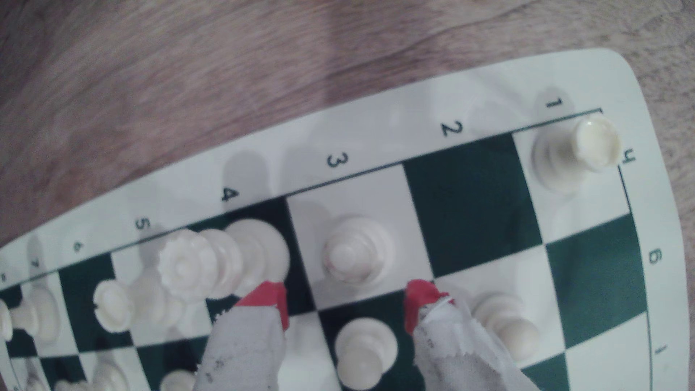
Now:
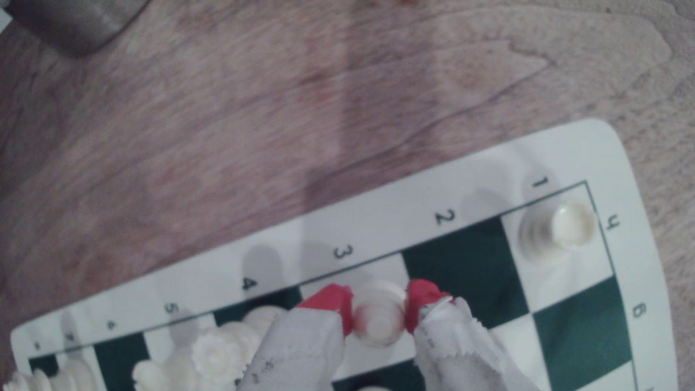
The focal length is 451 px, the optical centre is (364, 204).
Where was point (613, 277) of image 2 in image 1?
[629, 215]
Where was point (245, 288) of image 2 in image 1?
[225, 199]
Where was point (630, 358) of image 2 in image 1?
[645, 310]
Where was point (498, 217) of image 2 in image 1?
[510, 134]
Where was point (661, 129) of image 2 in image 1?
[674, 73]
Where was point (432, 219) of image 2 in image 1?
[437, 130]
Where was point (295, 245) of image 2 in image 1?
[282, 151]
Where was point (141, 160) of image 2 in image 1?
[123, 67]
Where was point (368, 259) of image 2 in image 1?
[365, 169]
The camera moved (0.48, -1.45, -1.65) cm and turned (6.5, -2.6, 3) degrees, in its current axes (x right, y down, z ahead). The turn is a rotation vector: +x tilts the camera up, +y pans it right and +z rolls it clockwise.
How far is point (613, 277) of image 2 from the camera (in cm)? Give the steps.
Match in image 1: (629, 215)
Lens distortion: too large to triangulate
Estimated depth: about 14.3 cm
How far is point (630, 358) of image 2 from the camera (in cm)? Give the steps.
Match in image 1: (645, 310)
Lens distortion: too large to triangulate
Estimated depth: about 13.5 cm
